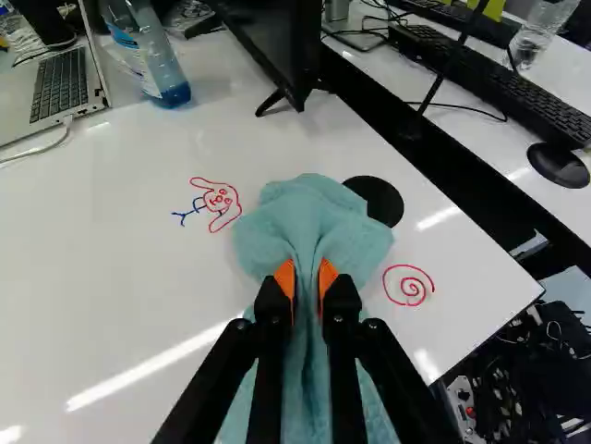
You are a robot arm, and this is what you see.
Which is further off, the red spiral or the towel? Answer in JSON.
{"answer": "red spiral"}
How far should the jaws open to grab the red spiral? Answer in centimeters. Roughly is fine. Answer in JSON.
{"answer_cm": 5}
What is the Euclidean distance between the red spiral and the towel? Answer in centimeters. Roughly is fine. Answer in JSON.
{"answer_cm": 13}
